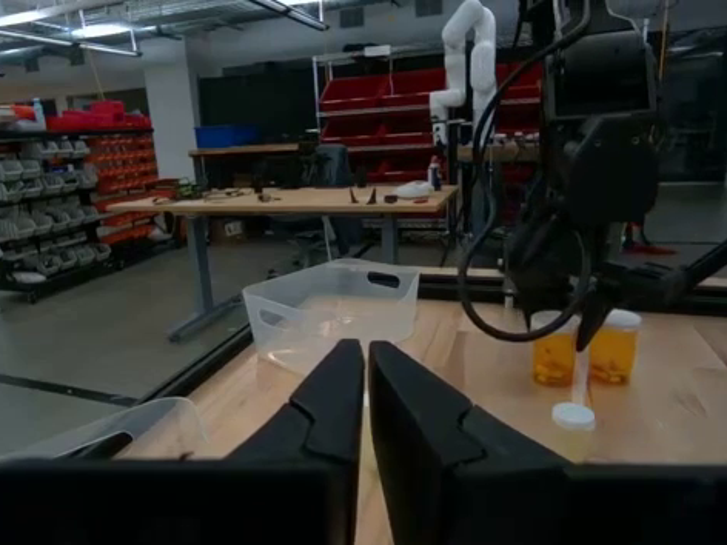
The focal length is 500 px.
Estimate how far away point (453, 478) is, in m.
0.058
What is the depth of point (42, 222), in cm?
406.7
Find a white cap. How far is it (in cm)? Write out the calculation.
Position in the image: (572, 414)
Edges: (552, 416), (593, 416)
Apparent size = 593 − 552 = 41 px
Physical size ≈ 2.7 cm
Distance from the camera = focal length × physical size ÷ apparent size = 500 × 2.7 ÷ 41 = 32.9 cm
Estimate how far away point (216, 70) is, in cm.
576.9
